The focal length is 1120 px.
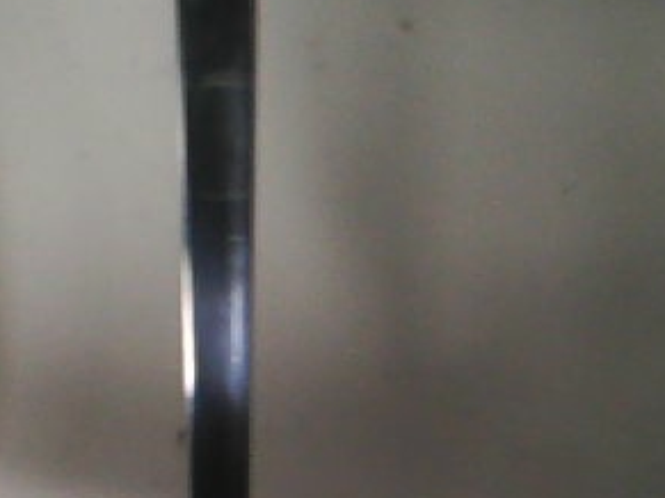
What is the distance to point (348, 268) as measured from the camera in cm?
15.8

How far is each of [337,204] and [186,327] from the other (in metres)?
0.03

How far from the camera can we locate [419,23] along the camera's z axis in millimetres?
155

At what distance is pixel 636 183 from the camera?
0.525ft

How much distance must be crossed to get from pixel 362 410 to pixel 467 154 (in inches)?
1.51

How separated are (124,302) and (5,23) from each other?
0.04 meters

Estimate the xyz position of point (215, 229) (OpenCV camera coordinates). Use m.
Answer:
(-0.012, -0.002, 0.117)

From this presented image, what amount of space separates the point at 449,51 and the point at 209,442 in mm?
68

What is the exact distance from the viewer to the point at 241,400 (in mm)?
116

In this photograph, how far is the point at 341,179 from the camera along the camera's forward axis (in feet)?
0.52

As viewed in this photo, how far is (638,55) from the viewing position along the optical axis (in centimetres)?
15.8

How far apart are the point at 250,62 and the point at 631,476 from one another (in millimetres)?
89

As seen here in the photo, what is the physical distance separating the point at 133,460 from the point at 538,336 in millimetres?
60

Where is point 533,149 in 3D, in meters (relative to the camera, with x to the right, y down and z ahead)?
(0.027, -0.013, 0.158)

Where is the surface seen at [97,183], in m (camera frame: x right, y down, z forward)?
(-0.032, -0.009, 0.154)

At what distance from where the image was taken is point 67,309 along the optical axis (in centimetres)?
15.6

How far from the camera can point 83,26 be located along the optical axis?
152 mm

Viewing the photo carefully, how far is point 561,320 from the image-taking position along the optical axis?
162mm
